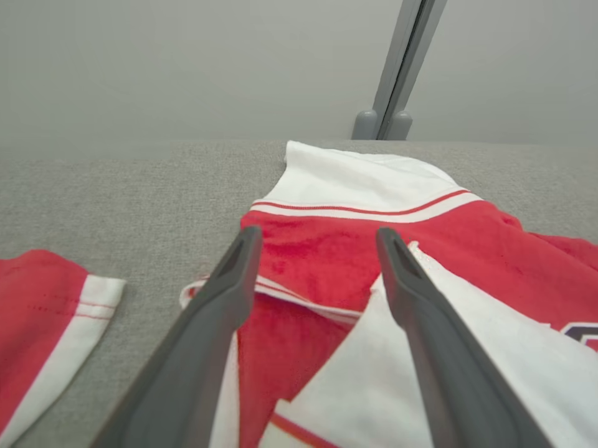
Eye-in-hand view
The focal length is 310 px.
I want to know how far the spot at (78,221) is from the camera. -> 7.4 in
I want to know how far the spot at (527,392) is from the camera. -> 4.6 in
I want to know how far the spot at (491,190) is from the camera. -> 8.9 in
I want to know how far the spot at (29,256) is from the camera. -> 6.1 in
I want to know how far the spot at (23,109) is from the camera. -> 19.1 in
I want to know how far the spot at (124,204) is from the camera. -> 7.8 in
